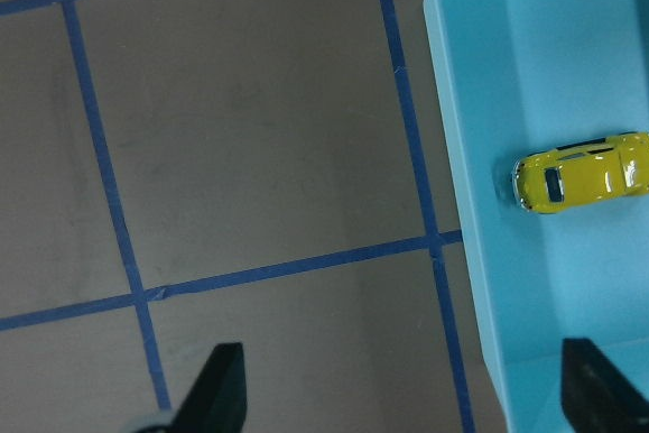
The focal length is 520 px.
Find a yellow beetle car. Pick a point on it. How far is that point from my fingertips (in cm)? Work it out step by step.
Where the fingertips would meet: pixel (399, 351), depth: about 16.0 cm
Yellow beetle car: pixel (564, 177), depth: about 37.0 cm
Forward = object depth - fingertip depth = 37.0 - 16.0 = 21.0 cm
Right of the fingertips: about 13.3 cm
Down from the fingertips: about -4.8 cm
Straight-line distance = sqrt(forward^2 + right^2 + down^2) = sqrt(21.0^2 + 13.3^2 + (-4.8)^2) = 25.3 cm
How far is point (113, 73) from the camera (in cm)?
39.6
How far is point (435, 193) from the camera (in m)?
0.407
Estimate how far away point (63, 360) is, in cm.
41.9
